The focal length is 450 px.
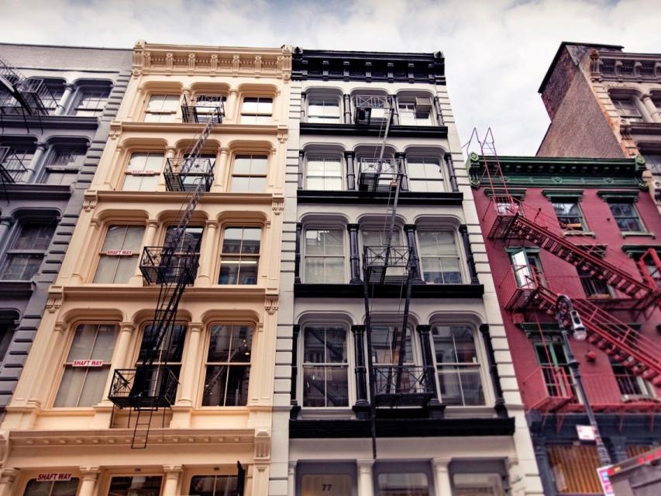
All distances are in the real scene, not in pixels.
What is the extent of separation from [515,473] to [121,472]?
10643 millimetres

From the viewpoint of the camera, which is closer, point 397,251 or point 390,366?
point 390,366

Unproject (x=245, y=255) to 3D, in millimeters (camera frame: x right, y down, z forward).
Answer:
(-3049, 263, 16171)

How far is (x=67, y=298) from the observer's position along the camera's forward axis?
14.7 m

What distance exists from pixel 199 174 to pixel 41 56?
12250 millimetres

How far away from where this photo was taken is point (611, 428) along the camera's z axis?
12865mm

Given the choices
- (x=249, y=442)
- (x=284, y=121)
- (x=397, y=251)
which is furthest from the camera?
(x=284, y=121)

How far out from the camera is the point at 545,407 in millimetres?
12778

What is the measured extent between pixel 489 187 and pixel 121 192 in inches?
573

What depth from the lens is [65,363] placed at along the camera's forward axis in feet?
45.7

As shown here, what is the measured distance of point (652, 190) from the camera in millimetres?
18697

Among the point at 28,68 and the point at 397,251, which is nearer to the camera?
the point at 397,251

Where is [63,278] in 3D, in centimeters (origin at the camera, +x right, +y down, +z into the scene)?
(-883, 101, 1506)

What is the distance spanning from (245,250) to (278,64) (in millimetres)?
10700

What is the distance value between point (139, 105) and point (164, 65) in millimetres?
2777

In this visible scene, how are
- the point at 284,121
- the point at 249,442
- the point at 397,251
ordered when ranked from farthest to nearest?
the point at 284,121
the point at 397,251
the point at 249,442

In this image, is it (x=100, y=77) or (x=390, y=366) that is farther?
(x=100, y=77)

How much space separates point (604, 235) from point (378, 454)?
41.3ft

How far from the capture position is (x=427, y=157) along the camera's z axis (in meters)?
19.5

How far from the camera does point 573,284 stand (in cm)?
1609

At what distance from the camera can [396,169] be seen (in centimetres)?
1822

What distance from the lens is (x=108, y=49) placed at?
880 inches

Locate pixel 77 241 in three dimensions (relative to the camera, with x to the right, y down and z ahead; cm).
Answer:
(-884, -23, 1594)
